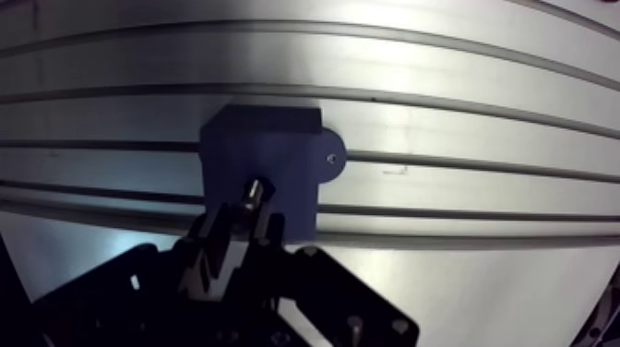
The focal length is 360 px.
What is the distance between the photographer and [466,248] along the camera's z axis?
1.016 ft

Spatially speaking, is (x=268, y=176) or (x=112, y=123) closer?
(x=268, y=176)

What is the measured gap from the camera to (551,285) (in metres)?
0.328

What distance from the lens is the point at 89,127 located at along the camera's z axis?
0.279 metres

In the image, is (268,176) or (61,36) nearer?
(268,176)

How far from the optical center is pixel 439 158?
287 mm

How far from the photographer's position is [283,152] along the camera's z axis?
0.213 m

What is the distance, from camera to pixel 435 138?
0.276 metres

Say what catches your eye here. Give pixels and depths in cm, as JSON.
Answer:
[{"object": "rounded lug", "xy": [330, 157], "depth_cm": 27.7}]

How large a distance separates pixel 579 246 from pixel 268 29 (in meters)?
0.391

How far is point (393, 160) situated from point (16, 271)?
49.9 centimetres

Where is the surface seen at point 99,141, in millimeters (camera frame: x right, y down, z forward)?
(-193, -39, 287)

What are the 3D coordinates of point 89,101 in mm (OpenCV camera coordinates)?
(-195, -74, 268)

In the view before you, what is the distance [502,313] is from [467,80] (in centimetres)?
26.9

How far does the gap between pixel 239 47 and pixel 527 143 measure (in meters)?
0.260

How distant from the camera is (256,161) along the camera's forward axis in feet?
0.708

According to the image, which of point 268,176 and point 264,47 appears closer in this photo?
point 268,176

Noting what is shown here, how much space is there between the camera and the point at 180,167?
0.294 meters
